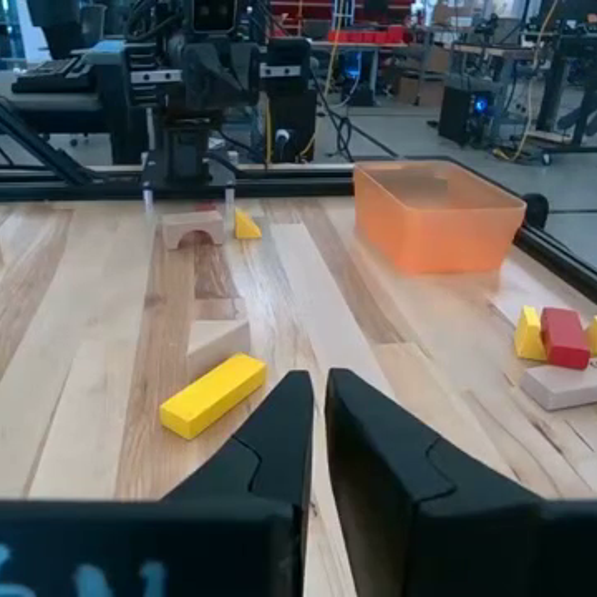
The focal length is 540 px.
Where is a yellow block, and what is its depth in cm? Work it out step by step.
Pixel: (214, 395)
Opposite edges: (200, 376), (227, 412)
Apparent size = √((227 − 200)² + (412 − 376)²) = 45 px
Actual size ≈ 2.9 cm
Distance = focal length × actual size / apparent size = 540 × 2.9 / 45 = 34.8 cm
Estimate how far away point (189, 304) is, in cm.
46.7
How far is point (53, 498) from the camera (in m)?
0.278
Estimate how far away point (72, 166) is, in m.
0.717
